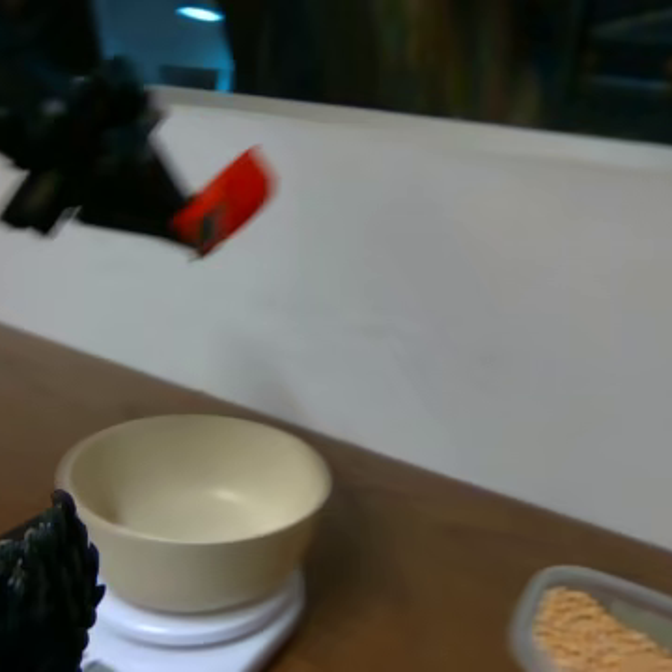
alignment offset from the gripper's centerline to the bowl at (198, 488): 13.7 cm left, 22.5 cm down
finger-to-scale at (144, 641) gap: 31.7 cm
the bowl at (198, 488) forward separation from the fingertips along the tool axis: 29.5 cm
